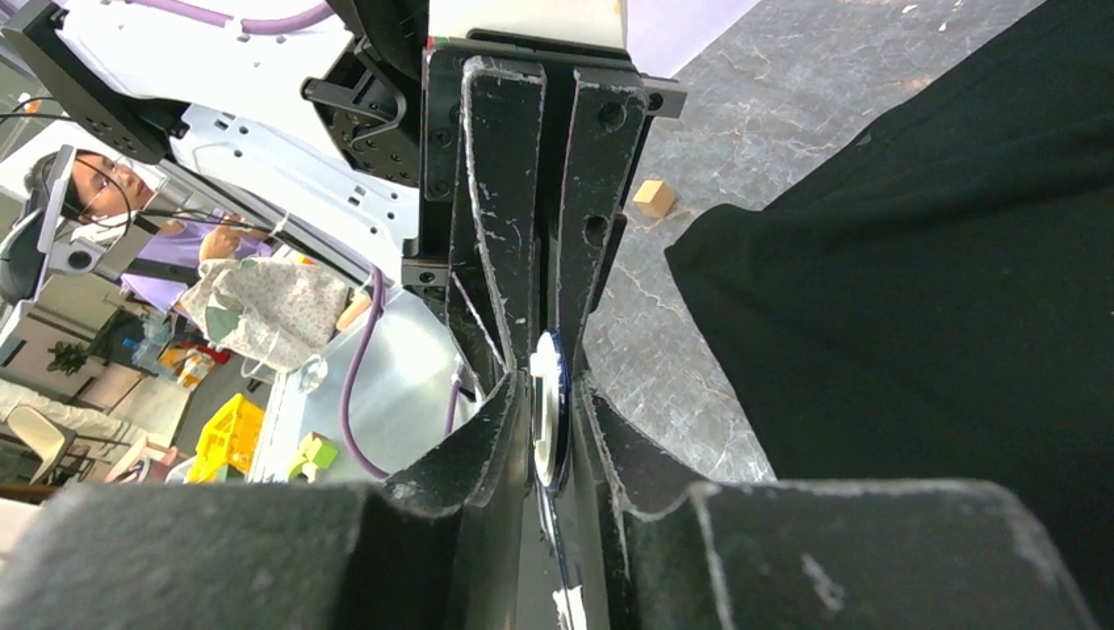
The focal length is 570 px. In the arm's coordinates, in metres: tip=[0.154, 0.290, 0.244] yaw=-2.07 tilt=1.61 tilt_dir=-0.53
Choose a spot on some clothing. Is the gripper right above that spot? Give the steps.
Clothing: at (899, 301)
Where the gripper would land: (834, 590)
Gap right in the image ≈ 0.088 m
Gap up in the image ≈ 0.147 m
Image right, in the arm's axes = (cos(yaw), sin(yaw)) = (cos(-2.07), sin(-2.07)) = (-0.479, -0.878)
Image up, in the arm's axes = (-sin(yaw), cos(yaw)) = (0.878, -0.479)
Move = gap right · image right + gap up · image up = 0.088 · (-0.479, -0.878) + 0.147 · (0.878, -0.479) = (0.087, -0.148) m
Target = tip + move = (0.154, 0.290) + (0.087, -0.148) = (0.241, 0.142) m
Length of the move = √(0.087² + (-0.148)²) = 0.172 m
Lined up (within 0.02 m)? 0.172 ≥ 0.02, so no
